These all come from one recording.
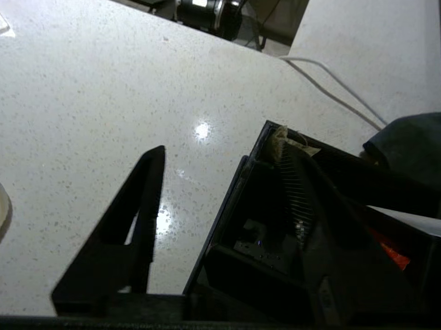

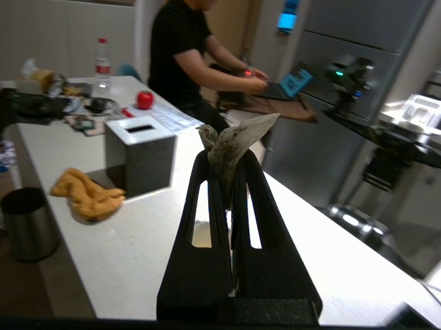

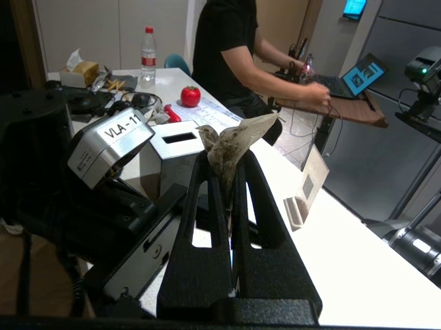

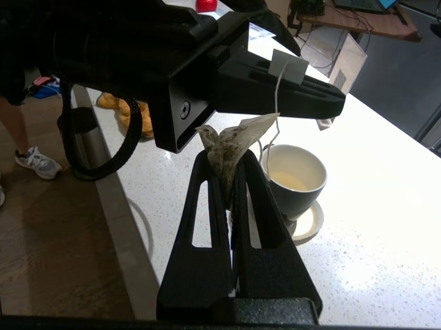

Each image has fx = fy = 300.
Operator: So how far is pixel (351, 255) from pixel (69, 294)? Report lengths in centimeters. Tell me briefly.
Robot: Best guess: 110.7 centimeters.
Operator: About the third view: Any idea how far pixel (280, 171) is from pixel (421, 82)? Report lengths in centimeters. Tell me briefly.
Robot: 66.1 centimeters
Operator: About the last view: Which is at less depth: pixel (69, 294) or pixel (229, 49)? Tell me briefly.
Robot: Pretty sure it's pixel (229, 49).
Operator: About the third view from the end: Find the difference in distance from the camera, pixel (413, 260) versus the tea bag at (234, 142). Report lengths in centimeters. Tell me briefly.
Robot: Roughly 156.8 centimeters.
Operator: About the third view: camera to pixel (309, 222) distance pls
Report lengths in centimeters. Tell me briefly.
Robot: Somewhere near 68.5 centimeters.
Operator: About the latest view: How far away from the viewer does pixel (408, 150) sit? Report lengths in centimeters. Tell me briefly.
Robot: It's 61.1 centimeters away.
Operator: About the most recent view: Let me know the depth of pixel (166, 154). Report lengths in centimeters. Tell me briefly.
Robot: Roughly 53.2 centimeters from the viewpoint.
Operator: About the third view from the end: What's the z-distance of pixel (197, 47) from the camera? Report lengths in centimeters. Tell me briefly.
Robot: Its depth is about 148.0 centimeters.
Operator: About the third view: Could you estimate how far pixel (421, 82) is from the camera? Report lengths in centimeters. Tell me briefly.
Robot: Roughly 108.2 centimeters.
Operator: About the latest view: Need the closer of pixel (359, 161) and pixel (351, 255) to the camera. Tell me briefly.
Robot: Pixel (351, 255) is the nearer one.
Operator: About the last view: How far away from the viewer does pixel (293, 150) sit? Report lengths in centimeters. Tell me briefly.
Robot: I'd estimate 43.0 centimeters.
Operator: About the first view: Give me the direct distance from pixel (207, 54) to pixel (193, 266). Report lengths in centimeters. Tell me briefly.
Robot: Close to 29.2 centimeters.
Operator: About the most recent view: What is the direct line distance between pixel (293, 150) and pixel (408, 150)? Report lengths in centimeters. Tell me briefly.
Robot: ~32.4 centimeters
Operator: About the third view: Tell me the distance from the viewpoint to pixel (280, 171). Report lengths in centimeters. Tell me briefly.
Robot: About 84.8 centimeters.
